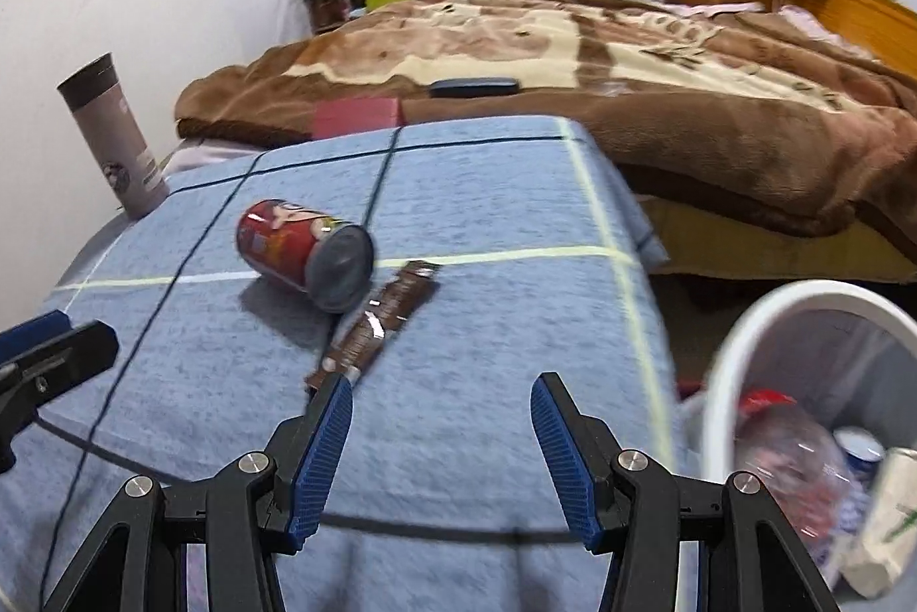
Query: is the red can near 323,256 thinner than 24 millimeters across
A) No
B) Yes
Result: A)
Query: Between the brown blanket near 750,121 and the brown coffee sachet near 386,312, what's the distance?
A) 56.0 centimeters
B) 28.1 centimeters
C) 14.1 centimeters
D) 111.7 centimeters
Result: A)
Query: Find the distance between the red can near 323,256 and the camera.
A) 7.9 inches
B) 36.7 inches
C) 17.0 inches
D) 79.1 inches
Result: A)
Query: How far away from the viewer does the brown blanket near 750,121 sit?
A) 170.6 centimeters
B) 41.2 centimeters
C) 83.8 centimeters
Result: B)
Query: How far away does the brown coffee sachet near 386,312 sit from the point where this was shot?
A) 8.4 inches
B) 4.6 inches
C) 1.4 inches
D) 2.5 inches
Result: A)
